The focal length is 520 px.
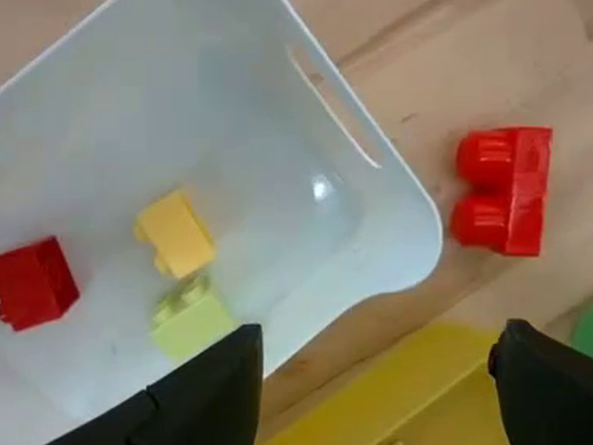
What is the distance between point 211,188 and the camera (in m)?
0.25

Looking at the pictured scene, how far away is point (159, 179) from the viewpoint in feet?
0.82

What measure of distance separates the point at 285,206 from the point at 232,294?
5.2 centimetres

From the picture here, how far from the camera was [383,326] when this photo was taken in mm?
279

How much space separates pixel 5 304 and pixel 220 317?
3.39 inches

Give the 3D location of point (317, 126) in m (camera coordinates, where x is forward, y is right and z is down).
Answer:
(0.245, 0.010, -0.045)

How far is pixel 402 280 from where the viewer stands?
0.20 metres

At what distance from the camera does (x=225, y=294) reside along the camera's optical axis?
10.30 inches

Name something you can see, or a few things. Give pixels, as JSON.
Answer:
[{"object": "clear tub", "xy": [134, 183]}]

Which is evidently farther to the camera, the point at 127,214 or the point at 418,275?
the point at 127,214

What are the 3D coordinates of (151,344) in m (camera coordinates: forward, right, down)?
(0.257, -0.071, 0.060)

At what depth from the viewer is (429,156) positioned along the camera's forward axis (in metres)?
0.27

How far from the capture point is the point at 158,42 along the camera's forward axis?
244 mm

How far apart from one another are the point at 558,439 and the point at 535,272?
0.23 m

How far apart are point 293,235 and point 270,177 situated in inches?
1.22

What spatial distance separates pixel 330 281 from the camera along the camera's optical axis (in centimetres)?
25.3

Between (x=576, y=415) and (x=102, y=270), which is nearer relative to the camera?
(x=576, y=415)

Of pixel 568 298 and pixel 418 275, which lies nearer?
pixel 418 275
